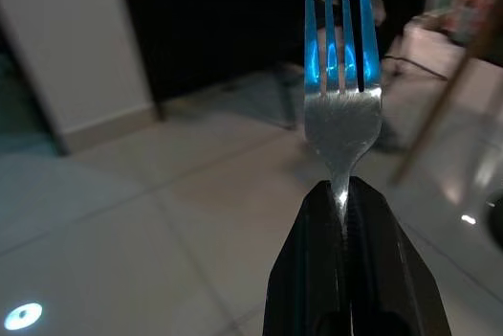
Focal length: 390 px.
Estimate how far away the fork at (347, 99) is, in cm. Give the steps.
True size ≈ 2.3 cm
Opposite edges: (304, 99), (381, 99)
Size in pixels = 381 − 304 = 77 px
Depth = focal length × true size / size in pixels = 390 × 2.3 / 77 = 11.6 cm
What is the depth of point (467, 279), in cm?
95.7
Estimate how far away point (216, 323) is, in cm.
88.6
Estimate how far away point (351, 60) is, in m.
0.120
